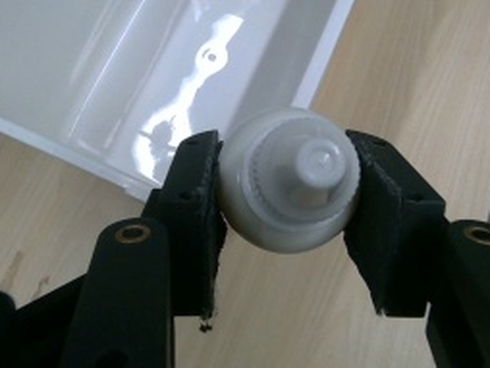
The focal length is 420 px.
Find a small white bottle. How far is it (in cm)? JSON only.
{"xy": [288, 160], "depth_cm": 7.7}
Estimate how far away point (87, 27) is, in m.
0.310
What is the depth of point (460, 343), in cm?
6.4
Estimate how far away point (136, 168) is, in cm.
30.3
